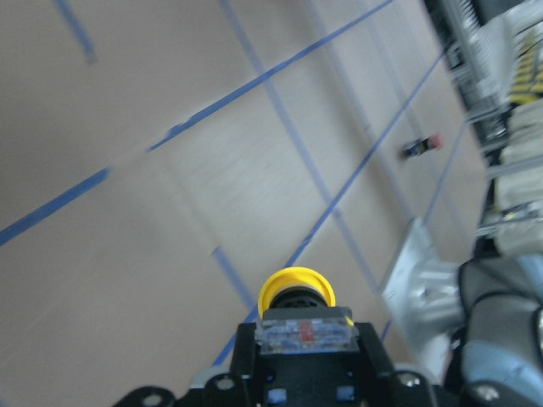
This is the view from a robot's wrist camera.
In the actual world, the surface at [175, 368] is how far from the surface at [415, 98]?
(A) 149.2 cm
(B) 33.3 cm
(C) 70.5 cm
(C)

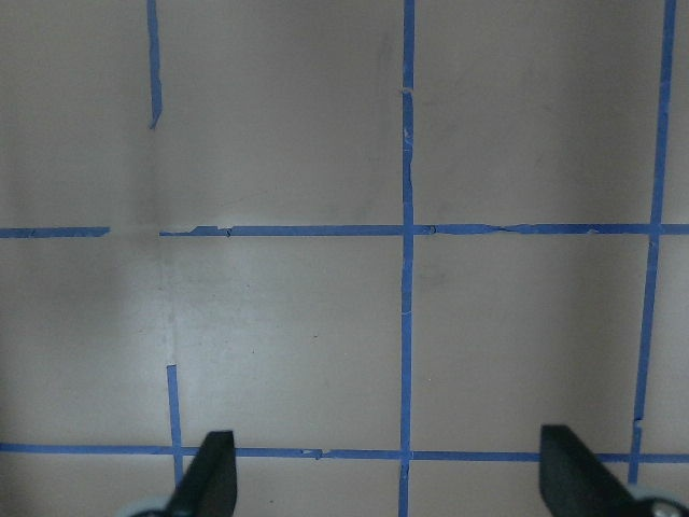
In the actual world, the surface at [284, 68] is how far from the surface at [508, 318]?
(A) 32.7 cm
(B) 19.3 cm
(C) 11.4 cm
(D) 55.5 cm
(A)

